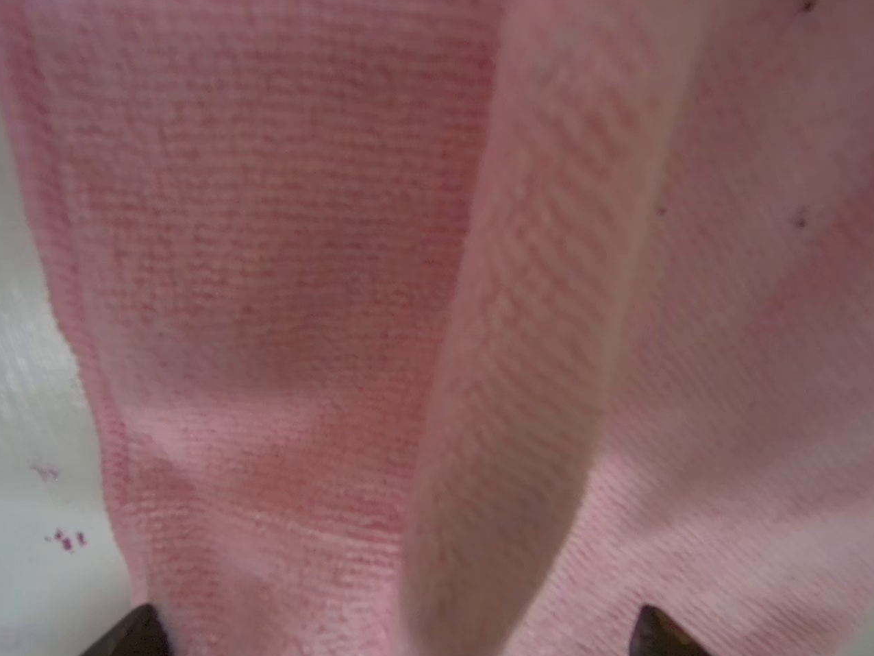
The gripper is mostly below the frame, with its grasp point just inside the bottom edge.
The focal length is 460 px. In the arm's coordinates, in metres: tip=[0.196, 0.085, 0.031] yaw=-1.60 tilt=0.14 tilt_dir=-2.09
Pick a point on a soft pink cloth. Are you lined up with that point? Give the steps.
Soft pink cloth: pixel (270, 258)
Where the gripper would land: (387, 624)
Offset right in the image ≈ -0.017 m
Offset up in the image ≈ 0.071 m
Image right, in the arm's axes = (cos(yaw), sin(yaw)) = (cos(-1.60), sin(-1.60)) = (-0.029, -1.000)
Image up, in the arm's axes = (-sin(yaw), cos(yaw)) = (1.000, -0.029)
Move = offset right · image right + offset up · image up = -0.017 · (-0.029, -1.000) + 0.071 · (1.000, -0.029) = (0.071, 0.015) m
Goal = tip + move = (0.196, 0.085) + (0.071, 0.015) = (0.267, 0.100) m
Length of the move = √(0.071² + 0.015²) = 0.073 m
Lined up (within 0.02 m)? 0.073 ≥ 0.02, so no
